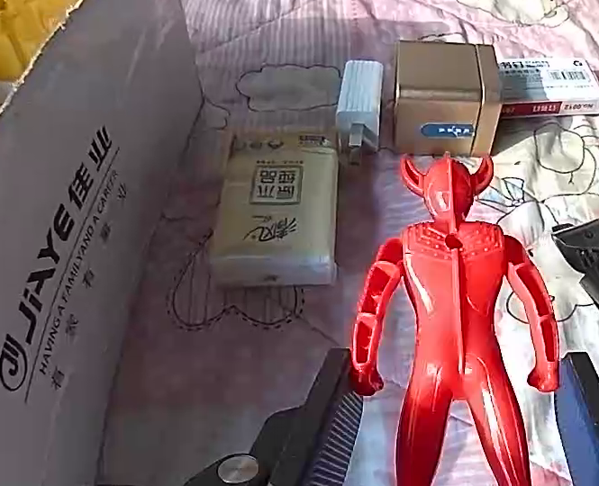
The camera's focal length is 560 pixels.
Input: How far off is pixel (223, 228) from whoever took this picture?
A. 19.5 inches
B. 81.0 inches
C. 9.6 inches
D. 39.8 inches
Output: C
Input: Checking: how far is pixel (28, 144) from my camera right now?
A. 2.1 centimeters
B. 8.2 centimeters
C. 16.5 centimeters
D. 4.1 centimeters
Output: C
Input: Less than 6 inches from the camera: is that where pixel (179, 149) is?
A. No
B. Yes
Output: A
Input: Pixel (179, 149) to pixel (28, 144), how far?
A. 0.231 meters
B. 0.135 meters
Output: B
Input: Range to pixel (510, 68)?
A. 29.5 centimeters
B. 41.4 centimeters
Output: A
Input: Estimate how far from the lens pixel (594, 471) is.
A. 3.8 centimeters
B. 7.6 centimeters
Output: B
